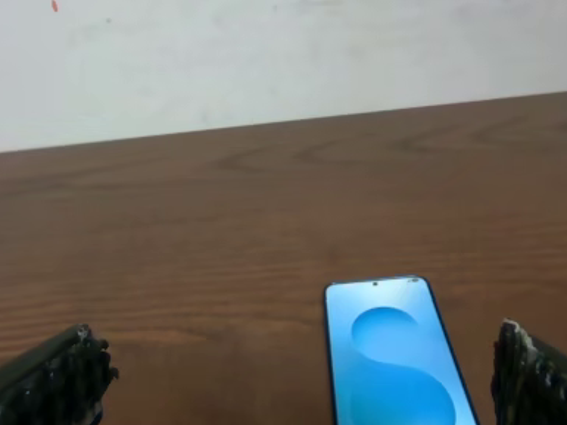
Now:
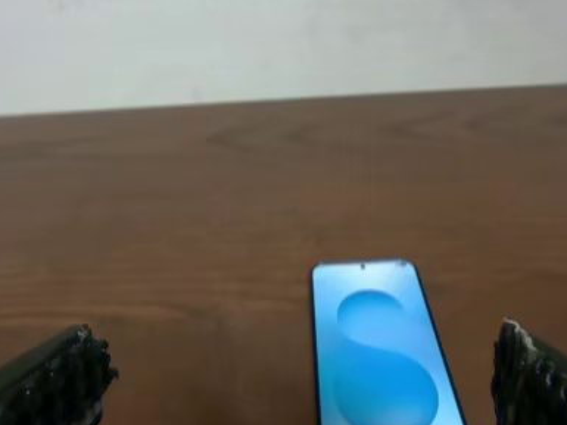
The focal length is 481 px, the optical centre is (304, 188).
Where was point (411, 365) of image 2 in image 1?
[427, 380]
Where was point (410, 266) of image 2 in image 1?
[422, 282]
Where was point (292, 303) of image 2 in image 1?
[306, 323]
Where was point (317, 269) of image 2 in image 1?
[330, 288]
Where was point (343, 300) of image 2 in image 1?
[357, 318]
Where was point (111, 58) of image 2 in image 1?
[122, 89]
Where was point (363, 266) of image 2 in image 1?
[375, 284]
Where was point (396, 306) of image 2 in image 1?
[410, 322]
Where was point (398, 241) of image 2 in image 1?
[408, 256]
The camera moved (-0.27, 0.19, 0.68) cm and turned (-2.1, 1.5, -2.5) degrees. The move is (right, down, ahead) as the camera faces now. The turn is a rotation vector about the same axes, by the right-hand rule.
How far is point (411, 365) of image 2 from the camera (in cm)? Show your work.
In image 1: (427, 380)
Lens distortion: small
With the camera's turn undone = (427, 380) rotated by (2.1, -1.5, 2.5) degrees = (404, 364)
Disparity in x = 404 - 411 = -7 px, too small to triangulate
Estimated depth ~ 26.7 cm
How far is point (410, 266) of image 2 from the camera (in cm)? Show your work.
In image 1: (422, 282)
Lens distortion: small
With the camera's turn undone = (422, 282) rotated by (2.1, -1.5, 2.5) degrees = (404, 268)
Disparity in x = 404 - 410 = -6 px, too small to triangulate
Estimated depth ~ 33.3 cm
